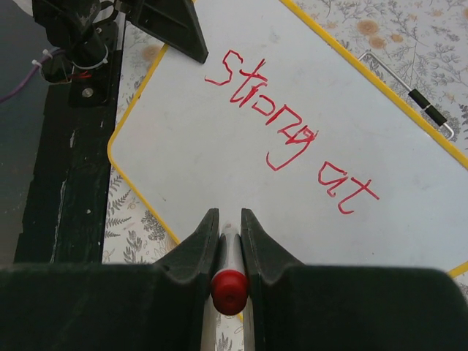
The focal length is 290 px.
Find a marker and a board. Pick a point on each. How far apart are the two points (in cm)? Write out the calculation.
Marker: pixel (229, 283), depth ≈ 7.8 cm
Board: pixel (280, 128), depth ≈ 27.5 cm
Gap across the image ≈ 8.9 cm
Depth gap = 27.5 − 7.8 = 19.7 cm
Distance = √(gap across the image² + depth gap²) = √(8.9² + 19.7²) = 21.6 cm
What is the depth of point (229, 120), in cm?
29.4
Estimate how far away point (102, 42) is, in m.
0.492
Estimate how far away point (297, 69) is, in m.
0.259
